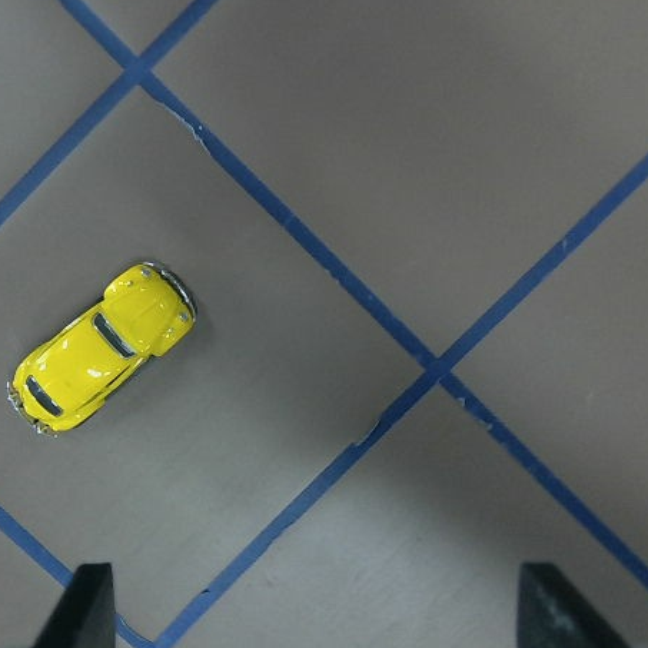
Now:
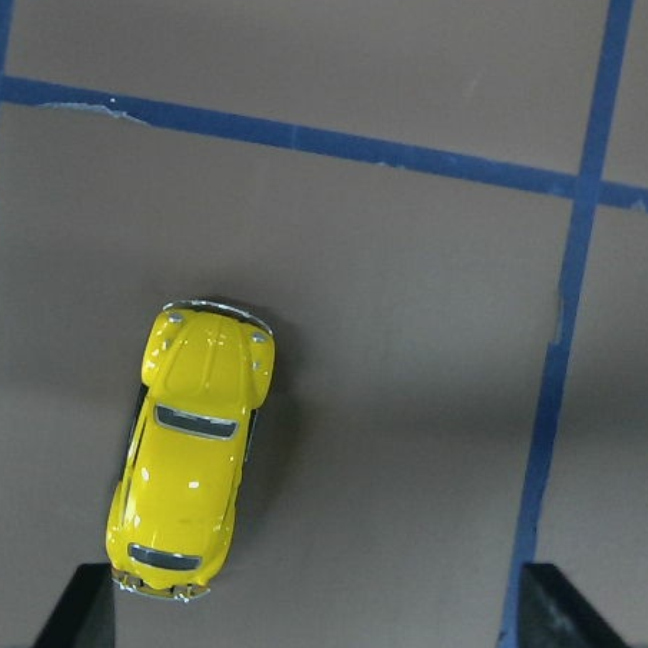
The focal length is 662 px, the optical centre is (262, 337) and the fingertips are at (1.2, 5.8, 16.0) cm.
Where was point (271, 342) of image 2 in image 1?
[189, 325]
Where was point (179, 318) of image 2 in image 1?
[148, 275]
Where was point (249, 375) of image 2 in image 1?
[162, 333]
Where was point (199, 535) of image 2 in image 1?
[70, 398]
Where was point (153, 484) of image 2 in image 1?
[65, 353]
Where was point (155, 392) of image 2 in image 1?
[104, 305]
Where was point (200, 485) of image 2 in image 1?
[92, 371]
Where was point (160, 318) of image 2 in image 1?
[138, 267]
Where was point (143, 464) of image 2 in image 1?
[67, 338]
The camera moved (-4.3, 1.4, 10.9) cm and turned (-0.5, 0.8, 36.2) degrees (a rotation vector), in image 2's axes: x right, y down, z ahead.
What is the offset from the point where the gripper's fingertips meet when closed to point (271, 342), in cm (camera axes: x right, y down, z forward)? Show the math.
Match in image 1: (189, 325)
Lens distortion: small
Without the rotation = (189, 325) rotated by (0.5, -0.8, -36.2) degrees = (185, 368)
Shift in x = 185 - 271 = -86 px
Pixels from centre = 185 - 262 = -77 px
Depth = (focal length · move right - pixels from centre · move ahead) / shift = (662 · (-4.3) - (-77) · 10.9) / (-86) = (-2846.6 - (-839.3)) / (-86) = -2007.3 / (-86) = 23.3 cm
Right of the camera = (x - centre x) · depth / focal length = (271 - 262) · 23.3 / 662 = 0.3 cm
Down from the camera = (y - centre y) · depth / focal length = (342 - 337) · 23.3 / 662 = 0.2 cm
From the fingertips = (right, down, depth) - fingertips = (0.3, 0.2, 23.3) - (1.2, 5.8, 16.0) = (-0.9, -5.6, 7.3) cm
Would closing now pinch that exact spot? no
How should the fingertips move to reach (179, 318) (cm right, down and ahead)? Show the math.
Match in image 1: (148, 275)
Lens distortion: small
Without the rotation = (148, 275) rotated by (0.5, -0.8, -36.2) degrees = (123, 352)
Shift in x = 123 - 179 = -56 px
Pixels from centre = 123 - 262 = -139 px
Depth = (focal length · move right - pixels from centre · move ahead) / shift = (662 · (-4.3) - (-139) · 10.9) / (-56) = (-2846.6 - (-1515.1)) / (-56) = -1331.5 / (-56) = 23.8 cm
Right of the camera = (x - centre x) · depth / focal length = (179 - 262) · 23.8 / 662 = -3.0 cm
Down from the camera = (y - centre y) · depth / focal length = (318 - 337) · 23.8 / 662 = -0.7 cm
From the fingertips = (right, down, depth) - fingertips = (-3.0, -0.7, 23.8) - (1.2, 5.8, 16.0) = (-4.2, -6.5, 7.8) cm
Would closing now pinch that exact spot? no
